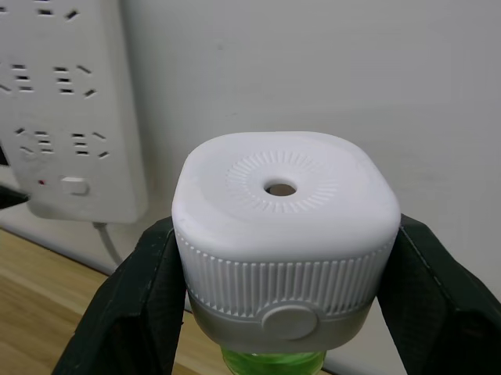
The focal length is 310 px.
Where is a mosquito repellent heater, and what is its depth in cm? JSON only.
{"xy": [283, 235], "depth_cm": 6.4}
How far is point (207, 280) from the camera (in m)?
0.07
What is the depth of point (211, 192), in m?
0.07
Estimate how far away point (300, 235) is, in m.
0.06
